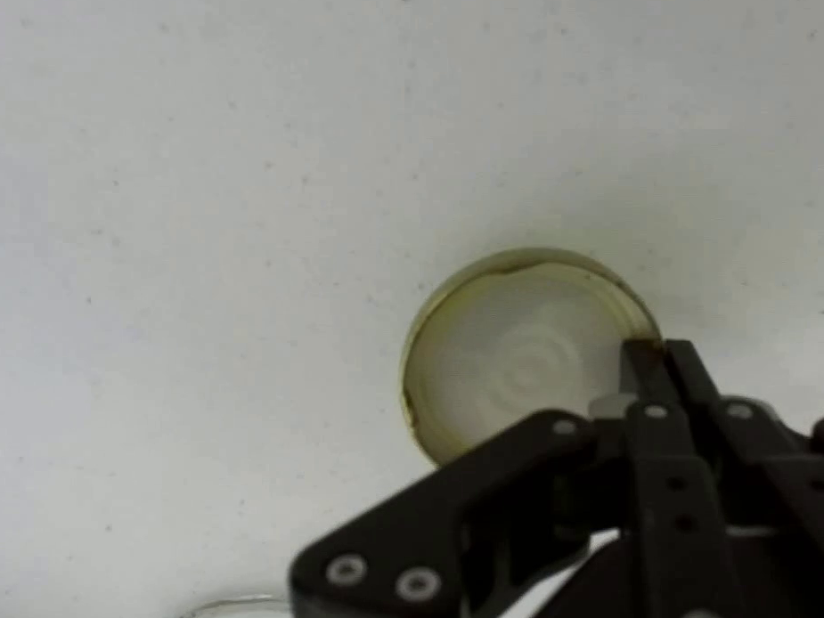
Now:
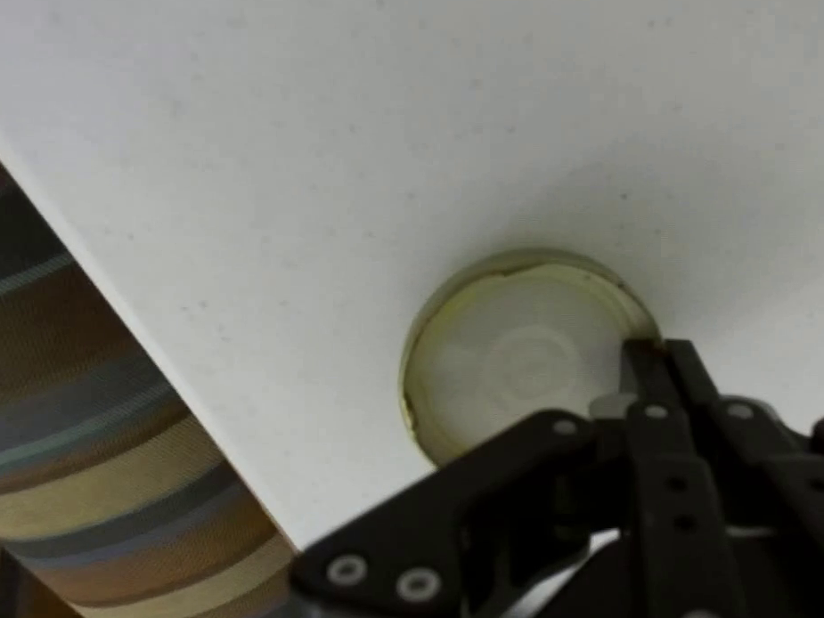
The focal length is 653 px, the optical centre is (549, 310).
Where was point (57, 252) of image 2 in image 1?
out of view
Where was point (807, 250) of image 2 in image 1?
[47, 211]
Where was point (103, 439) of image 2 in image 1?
out of view
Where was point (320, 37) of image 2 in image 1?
out of view
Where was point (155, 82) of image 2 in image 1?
out of view
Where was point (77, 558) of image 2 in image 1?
out of view
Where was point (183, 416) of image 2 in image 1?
out of view
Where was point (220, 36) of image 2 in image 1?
out of view
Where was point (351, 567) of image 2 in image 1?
on the gripper
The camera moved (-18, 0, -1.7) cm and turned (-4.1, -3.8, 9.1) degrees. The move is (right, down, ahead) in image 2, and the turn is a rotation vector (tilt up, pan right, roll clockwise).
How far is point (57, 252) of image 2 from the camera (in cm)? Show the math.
Same point in image 1: out of view, so can't triangulate
Depth by eye ≈ 21.3 cm
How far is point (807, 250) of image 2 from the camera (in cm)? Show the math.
Same point in image 1: (47, 211)
Lens distortion: small
Corrected for the turn = (47, 211) rotated by (4.1, 3.8, -9.1) degrees = (96, 243)
Disparity in x = 96 - 807 = -711 px
Pixels from centre = 96 - 549 = -453 px
Depth = (focal length * move right - pixels from centre * move ahead) / disparity = (653 * (-18) - (-453) * (-1.7)) / (-711) = (-11754 - 770.1) / (-711) = -12524.1 / (-711) = 17.6 cm
